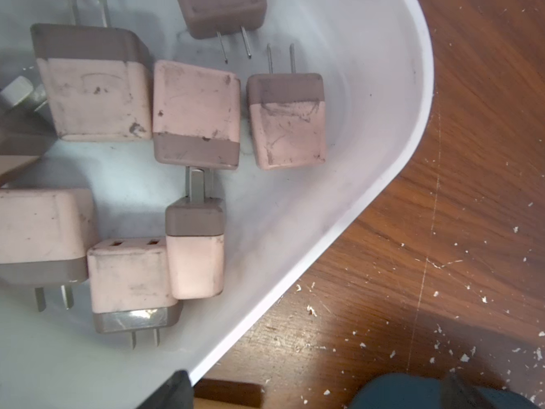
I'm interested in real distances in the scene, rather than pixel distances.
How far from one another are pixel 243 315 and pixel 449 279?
18.7 cm

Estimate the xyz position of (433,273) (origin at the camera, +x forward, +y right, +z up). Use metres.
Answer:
(0.214, 0.137, -0.055)

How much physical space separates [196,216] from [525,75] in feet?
0.858

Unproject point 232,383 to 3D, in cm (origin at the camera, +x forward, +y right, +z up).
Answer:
(20.6, -2.8, -12.3)

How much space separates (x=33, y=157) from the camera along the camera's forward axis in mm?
153

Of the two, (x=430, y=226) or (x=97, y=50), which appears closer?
(x=97, y=50)

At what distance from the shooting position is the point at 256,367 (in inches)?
8.12

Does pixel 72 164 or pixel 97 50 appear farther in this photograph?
pixel 72 164

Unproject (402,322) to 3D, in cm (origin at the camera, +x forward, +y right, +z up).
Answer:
(21.9, 11.1, -9.4)

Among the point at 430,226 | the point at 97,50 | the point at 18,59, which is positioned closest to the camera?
the point at 97,50

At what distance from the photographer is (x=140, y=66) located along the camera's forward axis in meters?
0.139

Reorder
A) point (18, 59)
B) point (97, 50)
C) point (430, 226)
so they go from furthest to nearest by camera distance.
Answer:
point (430, 226) → point (18, 59) → point (97, 50)

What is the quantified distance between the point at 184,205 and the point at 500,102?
0.783 feet

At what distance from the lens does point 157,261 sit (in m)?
0.155

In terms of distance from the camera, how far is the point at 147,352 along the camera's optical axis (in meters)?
0.173

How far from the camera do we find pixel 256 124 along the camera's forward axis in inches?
5.90

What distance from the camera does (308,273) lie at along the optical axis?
0.652ft

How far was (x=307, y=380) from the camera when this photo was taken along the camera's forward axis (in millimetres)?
215

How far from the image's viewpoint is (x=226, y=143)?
14.8 centimetres

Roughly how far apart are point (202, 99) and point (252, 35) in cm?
5.4

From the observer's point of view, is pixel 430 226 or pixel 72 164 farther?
pixel 430 226

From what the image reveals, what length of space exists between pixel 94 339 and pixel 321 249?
0.144 metres

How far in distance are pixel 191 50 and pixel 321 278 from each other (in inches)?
6.23
